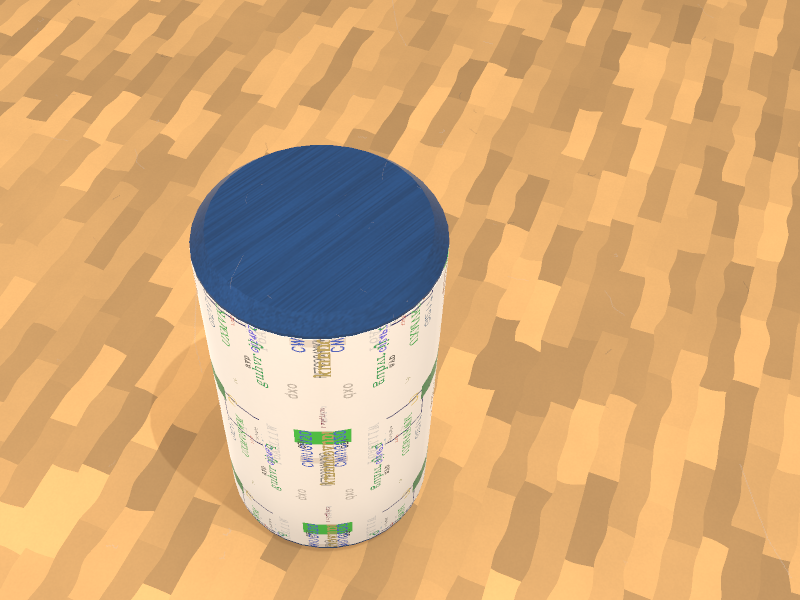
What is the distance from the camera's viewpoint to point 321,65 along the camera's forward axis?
0.480 metres

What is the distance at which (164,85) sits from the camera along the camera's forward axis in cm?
46.7

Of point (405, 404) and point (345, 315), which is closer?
point (345, 315)

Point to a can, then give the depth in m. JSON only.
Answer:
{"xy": [323, 335], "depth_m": 0.229}

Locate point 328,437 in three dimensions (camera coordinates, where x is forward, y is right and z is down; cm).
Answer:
(26.4, -1.9, 3.7)

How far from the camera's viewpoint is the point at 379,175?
25.8 centimetres

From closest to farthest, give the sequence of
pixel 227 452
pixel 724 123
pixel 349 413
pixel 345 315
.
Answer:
pixel 345 315
pixel 349 413
pixel 227 452
pixel 724 123

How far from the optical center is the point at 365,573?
31.6cm

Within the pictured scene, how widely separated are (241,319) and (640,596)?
0.168m

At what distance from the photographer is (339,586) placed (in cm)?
31.3

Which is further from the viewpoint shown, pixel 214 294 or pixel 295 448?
pixel 295 448

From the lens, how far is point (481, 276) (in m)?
0.398

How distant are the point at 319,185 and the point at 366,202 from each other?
14mm

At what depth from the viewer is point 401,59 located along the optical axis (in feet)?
1.593

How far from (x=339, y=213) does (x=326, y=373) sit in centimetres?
4.1

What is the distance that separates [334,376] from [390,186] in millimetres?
52

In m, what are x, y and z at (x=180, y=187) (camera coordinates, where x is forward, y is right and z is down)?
(0.424, -0.095, -0.049)

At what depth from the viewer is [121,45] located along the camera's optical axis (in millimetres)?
485
